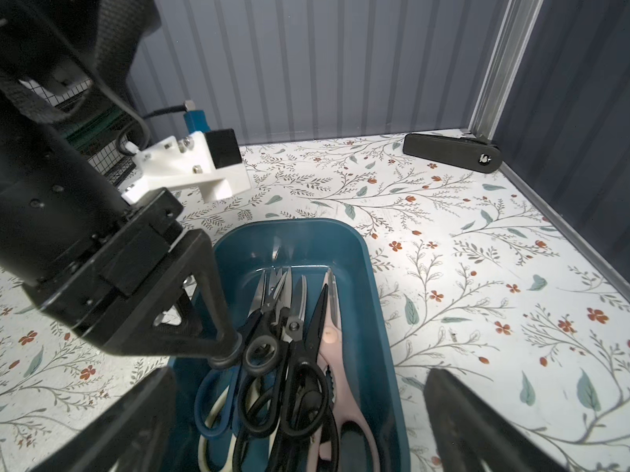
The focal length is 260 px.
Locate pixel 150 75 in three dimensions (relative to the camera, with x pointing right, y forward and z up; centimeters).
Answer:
(-34.8, 53.6, 31.5)

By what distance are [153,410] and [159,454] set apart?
1.6 centimetres

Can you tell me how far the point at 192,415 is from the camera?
0.689 ft

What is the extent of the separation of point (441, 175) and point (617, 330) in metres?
0.283

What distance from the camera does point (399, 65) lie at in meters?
0.527

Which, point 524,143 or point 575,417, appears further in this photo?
point 524,143

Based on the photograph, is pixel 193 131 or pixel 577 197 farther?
pixel 577 197

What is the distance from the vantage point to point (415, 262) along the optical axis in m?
0.339

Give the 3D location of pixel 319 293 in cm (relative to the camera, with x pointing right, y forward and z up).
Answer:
(0.4, 31.0, -6.2)

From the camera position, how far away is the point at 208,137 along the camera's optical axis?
0.178 metres

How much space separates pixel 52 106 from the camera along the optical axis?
4.04 inches

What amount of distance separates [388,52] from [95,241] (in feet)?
1.875

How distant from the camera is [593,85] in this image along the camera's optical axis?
0.389m

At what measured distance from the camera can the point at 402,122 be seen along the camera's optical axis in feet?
1.962

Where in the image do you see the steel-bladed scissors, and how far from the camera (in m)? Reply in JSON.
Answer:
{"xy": [297, 346], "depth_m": 0.241}

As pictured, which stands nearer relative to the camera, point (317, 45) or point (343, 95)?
point (317, 45)

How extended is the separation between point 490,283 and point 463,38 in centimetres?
44.4

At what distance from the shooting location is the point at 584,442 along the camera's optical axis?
0.209 metres
